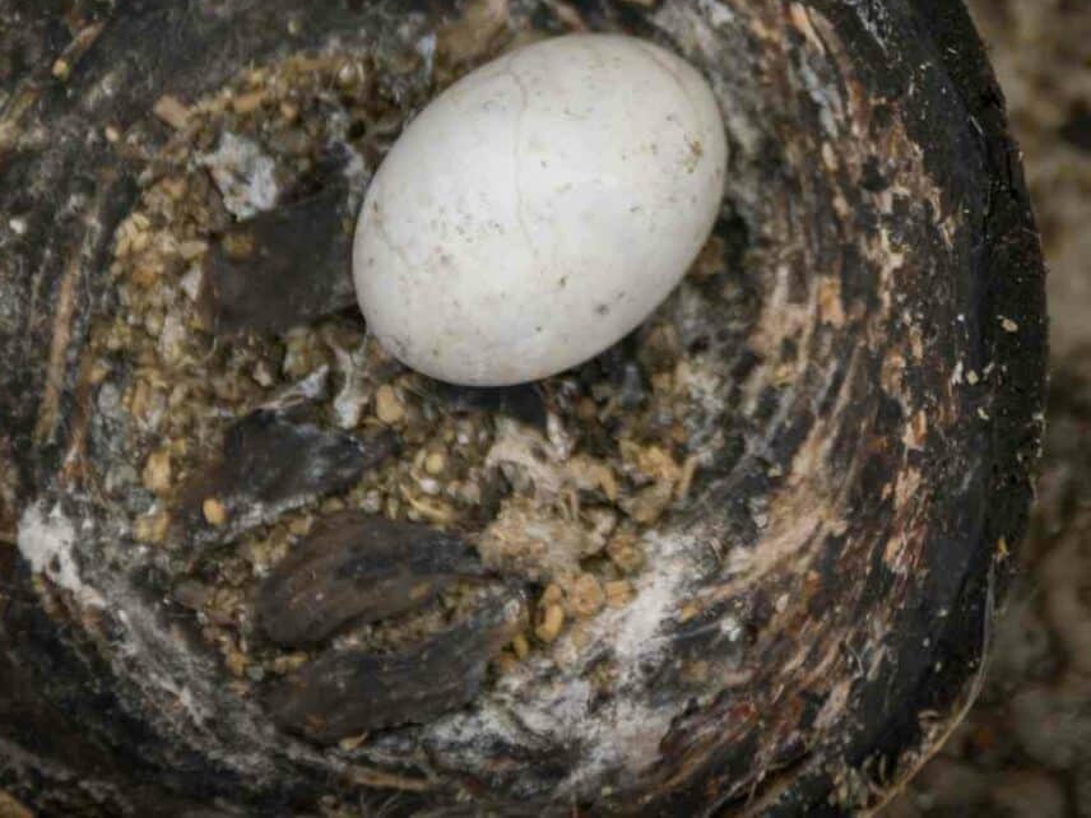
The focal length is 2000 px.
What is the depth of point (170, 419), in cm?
21.7
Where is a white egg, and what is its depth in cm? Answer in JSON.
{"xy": [541, 210], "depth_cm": 18.9}
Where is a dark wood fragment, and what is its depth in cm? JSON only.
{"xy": [394, 679], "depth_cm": 21.7}
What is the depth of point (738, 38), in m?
0.212
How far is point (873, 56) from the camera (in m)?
0.206
